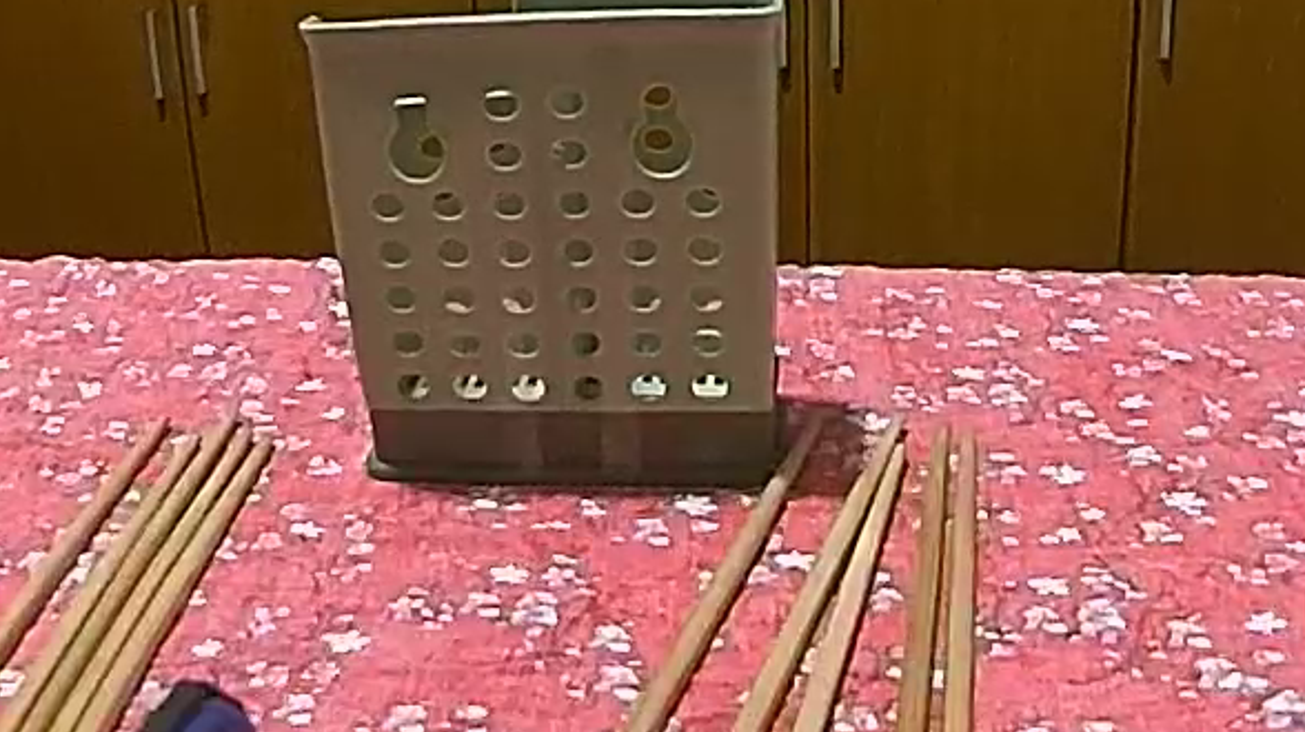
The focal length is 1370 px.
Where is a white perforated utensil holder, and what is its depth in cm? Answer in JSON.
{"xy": [551, 185], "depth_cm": 37.1}
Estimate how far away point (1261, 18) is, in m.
1.53
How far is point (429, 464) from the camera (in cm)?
40.7
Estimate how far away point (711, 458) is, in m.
0.41
